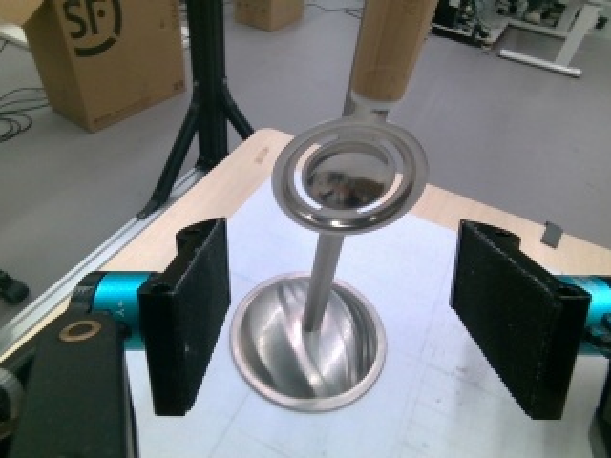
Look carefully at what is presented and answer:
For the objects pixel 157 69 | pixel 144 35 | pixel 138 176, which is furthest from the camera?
pixel 157 69

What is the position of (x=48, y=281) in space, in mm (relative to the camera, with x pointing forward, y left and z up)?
(1120, 703, -144)

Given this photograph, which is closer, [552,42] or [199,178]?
[199,178]

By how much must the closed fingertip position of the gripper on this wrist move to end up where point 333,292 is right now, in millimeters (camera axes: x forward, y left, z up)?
(312, -20, -58)

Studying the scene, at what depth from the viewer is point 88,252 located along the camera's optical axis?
120.6 centimetres

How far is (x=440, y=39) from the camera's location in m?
2.709

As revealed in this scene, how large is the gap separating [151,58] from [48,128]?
493 millimetres

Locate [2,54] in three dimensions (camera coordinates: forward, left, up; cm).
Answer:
(199.4, 147.8, 85.4)

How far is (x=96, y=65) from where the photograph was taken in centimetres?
149.6

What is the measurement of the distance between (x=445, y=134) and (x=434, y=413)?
1685 mm

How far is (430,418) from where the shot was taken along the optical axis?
35.4 centimetres

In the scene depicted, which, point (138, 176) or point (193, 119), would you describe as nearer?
point (193, 119)

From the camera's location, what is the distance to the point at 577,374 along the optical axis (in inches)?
15.74

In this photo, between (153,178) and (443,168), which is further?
(443,168)

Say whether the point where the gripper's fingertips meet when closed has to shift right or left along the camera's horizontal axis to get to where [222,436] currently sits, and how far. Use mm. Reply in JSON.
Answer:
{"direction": "left", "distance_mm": 74}

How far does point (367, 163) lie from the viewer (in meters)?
0.198

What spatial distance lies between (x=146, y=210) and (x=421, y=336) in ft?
3.720

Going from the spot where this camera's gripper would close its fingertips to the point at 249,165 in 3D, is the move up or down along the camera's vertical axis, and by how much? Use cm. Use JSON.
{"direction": "up", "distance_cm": 10.1}

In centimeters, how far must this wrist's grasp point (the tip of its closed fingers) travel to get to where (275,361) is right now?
28.3

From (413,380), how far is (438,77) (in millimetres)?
2236

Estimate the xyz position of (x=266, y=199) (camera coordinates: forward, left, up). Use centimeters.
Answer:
(53.0, 5.0, 3.8)

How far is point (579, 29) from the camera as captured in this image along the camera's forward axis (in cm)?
246.4

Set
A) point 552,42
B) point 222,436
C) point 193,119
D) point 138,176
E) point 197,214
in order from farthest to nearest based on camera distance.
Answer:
point 552,42, point 138,176, point 193,119, point 197,214, point 222,436

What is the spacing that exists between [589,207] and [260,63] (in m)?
1.667

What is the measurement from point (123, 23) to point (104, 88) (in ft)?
0.814

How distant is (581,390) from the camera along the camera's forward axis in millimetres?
390

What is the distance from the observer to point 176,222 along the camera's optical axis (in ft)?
1.669
